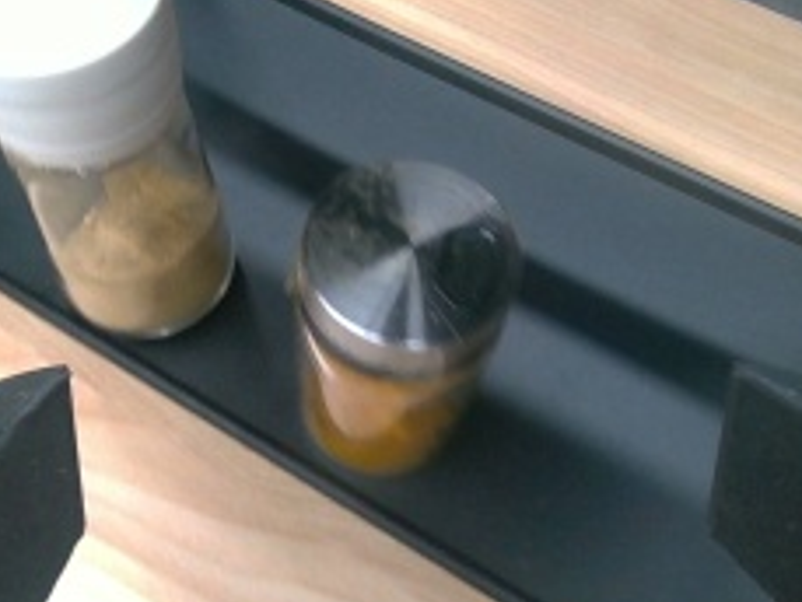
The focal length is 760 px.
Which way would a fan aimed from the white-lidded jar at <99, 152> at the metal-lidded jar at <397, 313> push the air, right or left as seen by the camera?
Right.

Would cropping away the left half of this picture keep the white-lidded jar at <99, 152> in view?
No.

